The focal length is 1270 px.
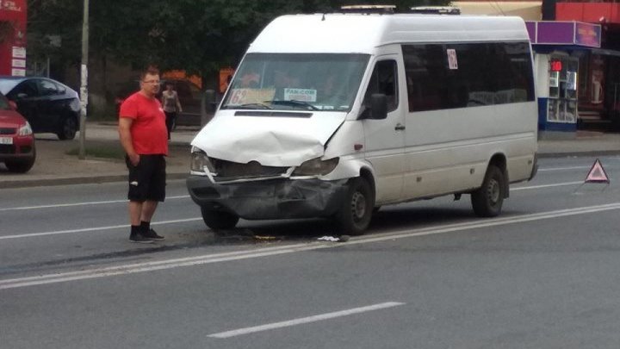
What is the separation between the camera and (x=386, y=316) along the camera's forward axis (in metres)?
9.58

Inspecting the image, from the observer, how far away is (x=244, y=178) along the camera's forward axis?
533 inches

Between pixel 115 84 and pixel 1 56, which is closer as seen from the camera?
pixel 1 56

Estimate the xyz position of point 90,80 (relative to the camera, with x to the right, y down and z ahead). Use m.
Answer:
(-7.18, -3.07, 41.56)

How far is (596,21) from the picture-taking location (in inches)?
1854

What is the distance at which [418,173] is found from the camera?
49.5ft

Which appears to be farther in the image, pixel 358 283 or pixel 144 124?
pixel 144 124

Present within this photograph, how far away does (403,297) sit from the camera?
34.3 feet

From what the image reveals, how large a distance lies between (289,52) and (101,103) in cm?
3066

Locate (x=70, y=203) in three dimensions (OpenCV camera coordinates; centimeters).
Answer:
(-350, 43, 1850)

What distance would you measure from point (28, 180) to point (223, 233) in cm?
817

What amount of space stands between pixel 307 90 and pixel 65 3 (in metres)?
14.7

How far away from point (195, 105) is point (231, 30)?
50.6ft

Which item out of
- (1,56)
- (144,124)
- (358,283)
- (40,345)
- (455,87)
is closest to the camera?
(40,345)

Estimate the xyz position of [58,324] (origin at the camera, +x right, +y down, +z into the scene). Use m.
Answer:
(-1.79, 1.06, 9.01)

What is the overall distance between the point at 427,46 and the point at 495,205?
8.45 ft

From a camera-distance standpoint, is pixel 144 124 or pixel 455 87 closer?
pixel 144 124

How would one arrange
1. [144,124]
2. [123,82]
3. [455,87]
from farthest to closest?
[123,82], [455,87], [144,124]

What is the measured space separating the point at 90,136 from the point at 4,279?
77.8 feet

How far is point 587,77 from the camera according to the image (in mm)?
50906

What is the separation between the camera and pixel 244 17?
26.0 metres

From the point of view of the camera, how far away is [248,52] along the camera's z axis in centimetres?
1505

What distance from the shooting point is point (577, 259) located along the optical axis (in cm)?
1290
